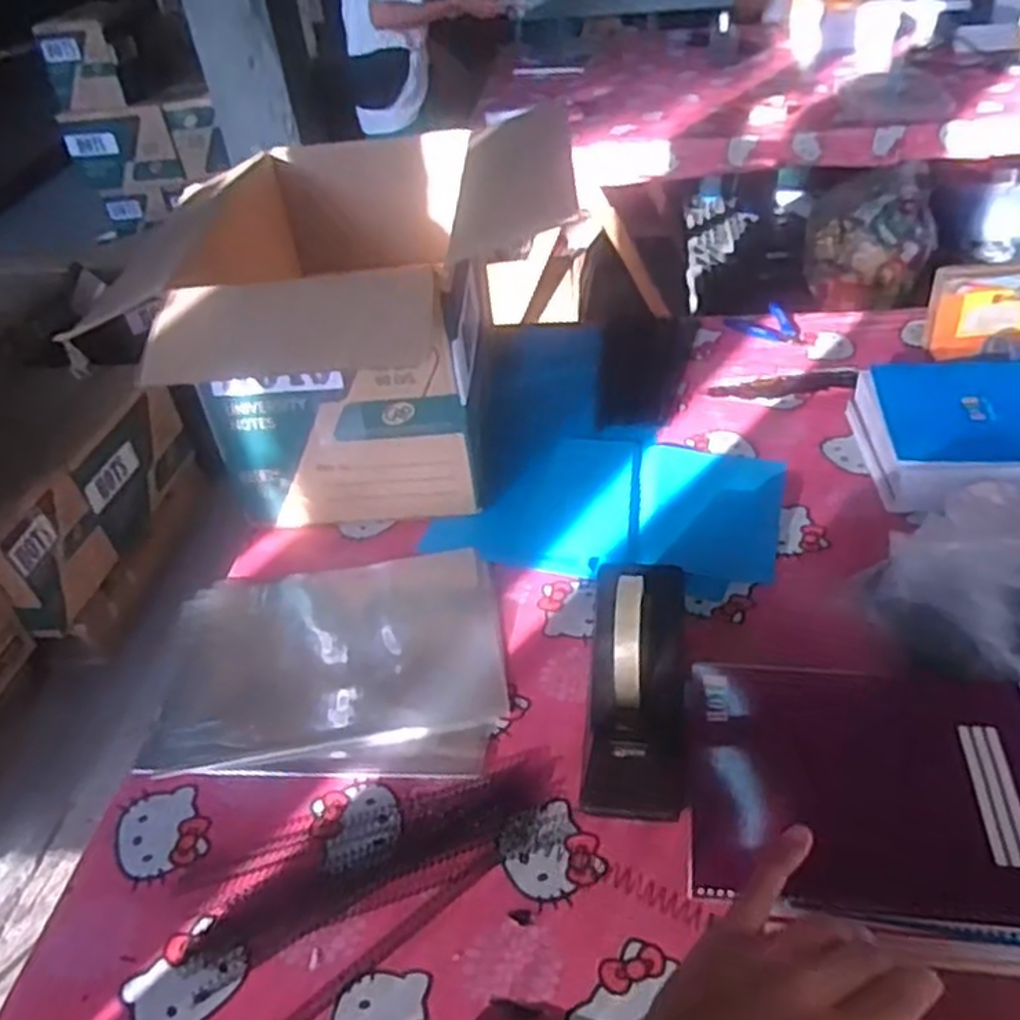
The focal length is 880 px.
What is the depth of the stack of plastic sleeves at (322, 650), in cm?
85.4
